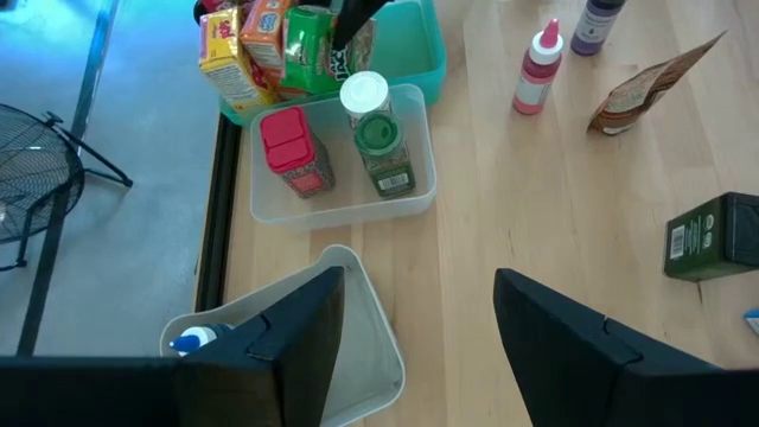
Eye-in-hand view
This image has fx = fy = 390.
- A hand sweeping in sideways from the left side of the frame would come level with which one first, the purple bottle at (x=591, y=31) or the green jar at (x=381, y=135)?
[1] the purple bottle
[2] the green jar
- 2
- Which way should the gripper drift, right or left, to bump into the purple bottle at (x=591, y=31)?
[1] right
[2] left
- 1
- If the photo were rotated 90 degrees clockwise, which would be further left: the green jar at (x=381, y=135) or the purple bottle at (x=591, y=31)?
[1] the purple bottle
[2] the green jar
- 2
